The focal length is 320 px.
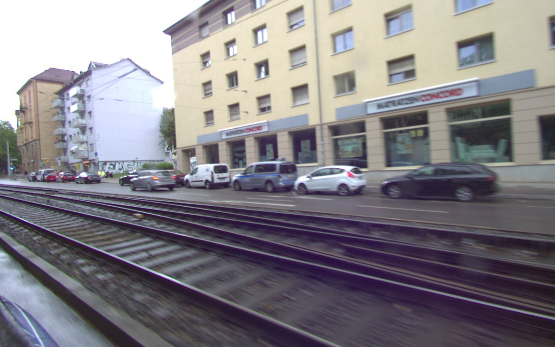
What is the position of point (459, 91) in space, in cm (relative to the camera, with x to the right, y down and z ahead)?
(940, -411, 1616)

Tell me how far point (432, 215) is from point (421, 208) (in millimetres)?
1402

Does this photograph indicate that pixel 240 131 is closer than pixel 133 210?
No

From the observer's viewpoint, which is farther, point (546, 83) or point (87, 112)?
point (87, 112)

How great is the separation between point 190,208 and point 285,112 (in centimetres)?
1475

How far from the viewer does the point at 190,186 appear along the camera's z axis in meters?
25.0

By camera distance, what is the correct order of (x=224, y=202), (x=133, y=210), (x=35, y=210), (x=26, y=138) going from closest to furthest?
1. (x=133, y=210)
2. (x=224, y=202)
3. (x=35, y=210)
4. (x=26, y=138)

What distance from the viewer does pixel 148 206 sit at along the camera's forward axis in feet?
37.2

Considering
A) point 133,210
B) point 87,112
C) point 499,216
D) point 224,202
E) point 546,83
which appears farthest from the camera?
point 87,112

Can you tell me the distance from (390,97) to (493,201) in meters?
8.90

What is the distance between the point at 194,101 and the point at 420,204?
86.7 feet

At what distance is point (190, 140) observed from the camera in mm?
33088

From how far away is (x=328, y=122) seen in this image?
21625 millimetres

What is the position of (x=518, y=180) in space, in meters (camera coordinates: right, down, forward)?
(11.31, 0.30, 14.77)

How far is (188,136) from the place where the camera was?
109ft

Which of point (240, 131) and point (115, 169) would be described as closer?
point (240, 131)

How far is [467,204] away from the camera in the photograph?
38.9 feet

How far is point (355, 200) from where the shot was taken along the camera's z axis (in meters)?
12.6

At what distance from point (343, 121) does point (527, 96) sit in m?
9.63

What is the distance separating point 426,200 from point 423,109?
744cm

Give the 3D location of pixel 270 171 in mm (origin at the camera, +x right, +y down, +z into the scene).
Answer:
(-368, -127, 18501)

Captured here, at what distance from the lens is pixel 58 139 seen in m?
62.6

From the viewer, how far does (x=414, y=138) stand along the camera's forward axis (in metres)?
43.3
